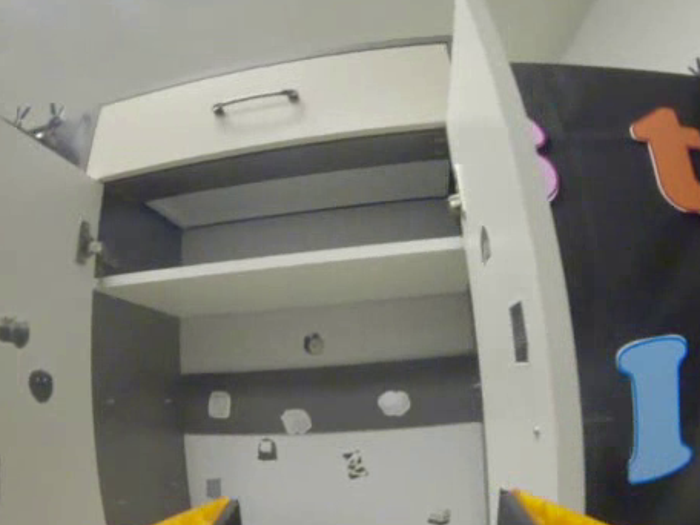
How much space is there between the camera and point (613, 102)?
97.4cm

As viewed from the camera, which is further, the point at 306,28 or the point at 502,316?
the point at 306,28

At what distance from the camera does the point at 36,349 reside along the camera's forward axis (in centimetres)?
44.9

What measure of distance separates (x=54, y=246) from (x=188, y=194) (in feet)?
0.88

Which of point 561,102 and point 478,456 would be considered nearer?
point 478,456

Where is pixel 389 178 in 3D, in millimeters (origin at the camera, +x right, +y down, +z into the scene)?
(60, -148, 753)

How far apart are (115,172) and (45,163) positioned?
0.462 ft

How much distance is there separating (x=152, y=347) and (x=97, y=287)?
18.3 centimetres

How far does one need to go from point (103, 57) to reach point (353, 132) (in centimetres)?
214.2

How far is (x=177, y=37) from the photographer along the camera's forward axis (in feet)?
6.67

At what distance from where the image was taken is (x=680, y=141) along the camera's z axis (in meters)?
0.93

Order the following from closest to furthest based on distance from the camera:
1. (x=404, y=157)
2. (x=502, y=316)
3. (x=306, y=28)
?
1. (x=502, y=316)
2. (x=404, y=157)
3. (x=306, y=28)

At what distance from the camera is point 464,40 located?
1.198ft

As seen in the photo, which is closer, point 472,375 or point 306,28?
point 472,375

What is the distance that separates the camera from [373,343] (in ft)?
2.65

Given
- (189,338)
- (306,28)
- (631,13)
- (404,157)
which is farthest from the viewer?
(306,28)

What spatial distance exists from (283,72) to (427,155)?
0.25 metres

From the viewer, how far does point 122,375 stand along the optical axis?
0.62 meters

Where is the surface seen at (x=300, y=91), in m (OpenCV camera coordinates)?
(-0.070, -0.271, 0.645)

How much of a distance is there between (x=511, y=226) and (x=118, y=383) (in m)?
0.57

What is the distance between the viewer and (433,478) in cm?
72.4

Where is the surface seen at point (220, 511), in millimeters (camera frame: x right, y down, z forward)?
(-41, 87, 131)

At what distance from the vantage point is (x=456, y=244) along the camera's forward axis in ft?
1.81
